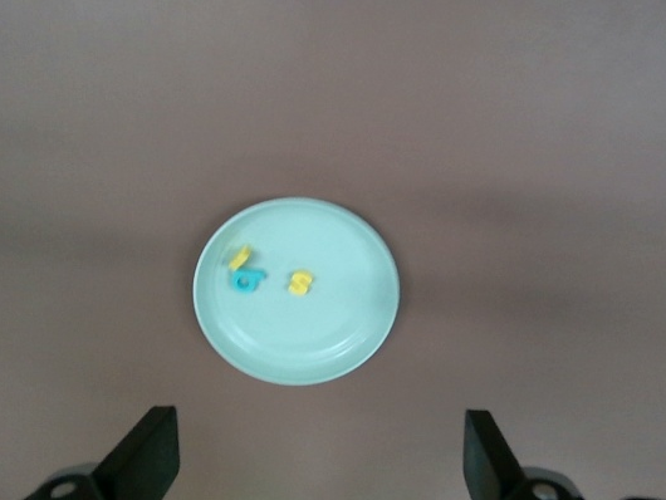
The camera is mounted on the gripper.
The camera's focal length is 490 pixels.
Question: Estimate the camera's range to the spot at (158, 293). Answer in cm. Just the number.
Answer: 50

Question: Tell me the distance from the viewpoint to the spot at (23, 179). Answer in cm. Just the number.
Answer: 47

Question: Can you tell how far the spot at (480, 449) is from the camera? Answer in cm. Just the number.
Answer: 12

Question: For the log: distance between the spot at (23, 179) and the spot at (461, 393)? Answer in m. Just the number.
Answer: 0.50

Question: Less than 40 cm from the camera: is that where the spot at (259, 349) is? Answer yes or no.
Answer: No

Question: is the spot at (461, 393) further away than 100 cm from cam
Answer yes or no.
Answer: No

